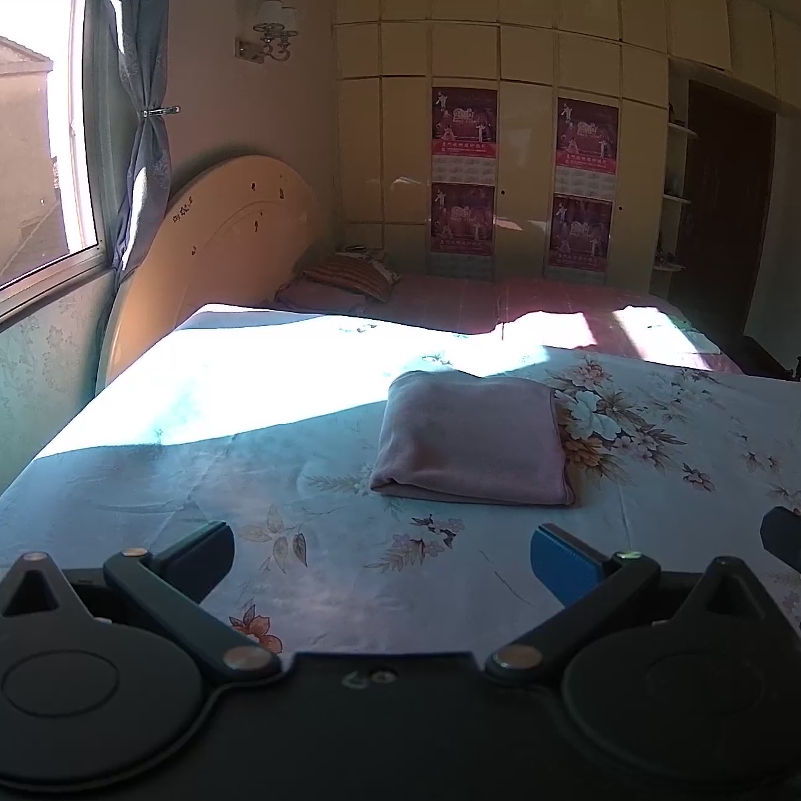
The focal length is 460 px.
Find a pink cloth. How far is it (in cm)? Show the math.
Location: (472, 439)
Endpoints: (380, 429), (562, 445)
Size in pixels = sqrt((562 - 380)**2 + (445 - 429)**2) = 183 px
Physical size ~ 23.4 cm
Depth = focal length * physical size / size in pixels = 460 * 23.4 / 183 = 58.8 cm
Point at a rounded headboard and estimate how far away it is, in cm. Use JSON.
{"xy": [223, 246], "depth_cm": 145.6}
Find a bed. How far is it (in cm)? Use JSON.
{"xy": [161, 493], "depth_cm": 51.6}
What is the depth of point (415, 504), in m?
0.53
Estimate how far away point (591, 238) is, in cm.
252.5
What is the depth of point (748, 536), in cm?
43.4
